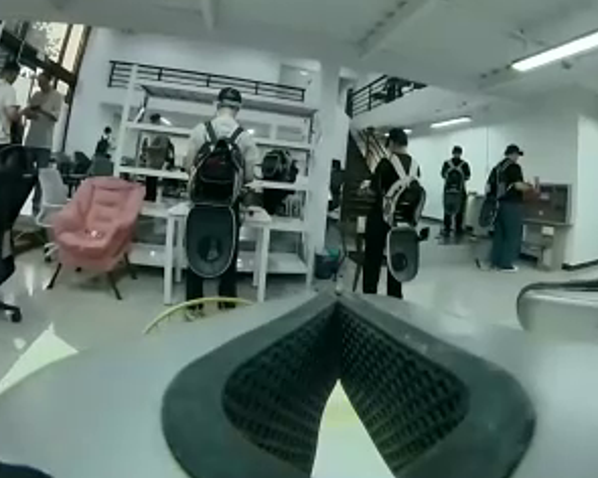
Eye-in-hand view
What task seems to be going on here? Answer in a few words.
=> Unclear; people wearing backpacks stand at workstations
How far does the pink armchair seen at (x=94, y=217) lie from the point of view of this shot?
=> 244 cm
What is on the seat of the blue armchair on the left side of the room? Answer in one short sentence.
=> The armchair on the left is pink, not blue, and its seat looks empty.
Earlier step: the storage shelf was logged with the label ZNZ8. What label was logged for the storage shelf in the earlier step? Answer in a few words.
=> The label was ZNZ8
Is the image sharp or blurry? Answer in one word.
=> Blurry
